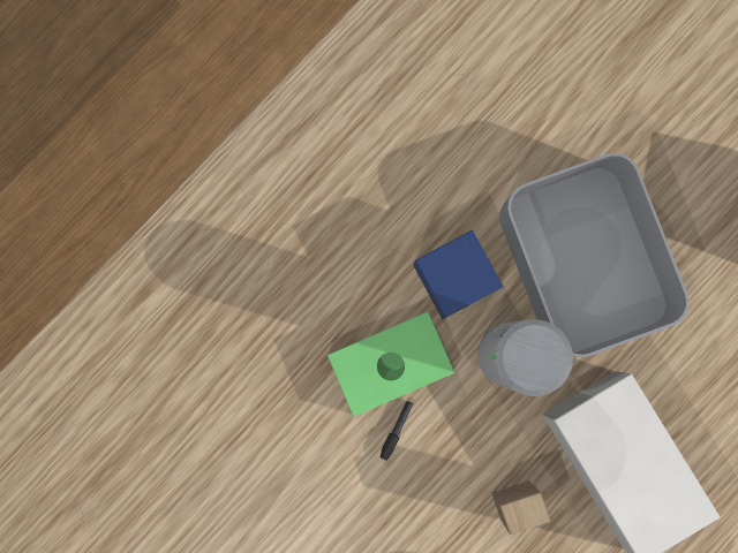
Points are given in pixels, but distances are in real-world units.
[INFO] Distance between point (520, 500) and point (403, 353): 147 mm
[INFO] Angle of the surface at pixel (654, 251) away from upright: 0°
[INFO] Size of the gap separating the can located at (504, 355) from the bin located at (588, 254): 6 mm
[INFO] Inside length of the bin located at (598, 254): 140 mm
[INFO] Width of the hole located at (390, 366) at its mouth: 23 mm
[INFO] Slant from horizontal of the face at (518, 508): 1°
